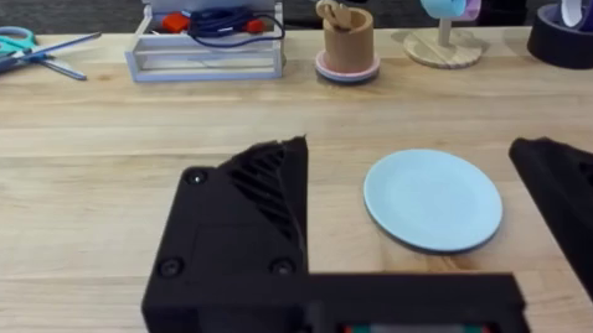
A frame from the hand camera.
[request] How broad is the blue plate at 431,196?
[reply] Approx. 113 mm
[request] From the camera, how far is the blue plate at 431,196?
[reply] Approx. 391 mm
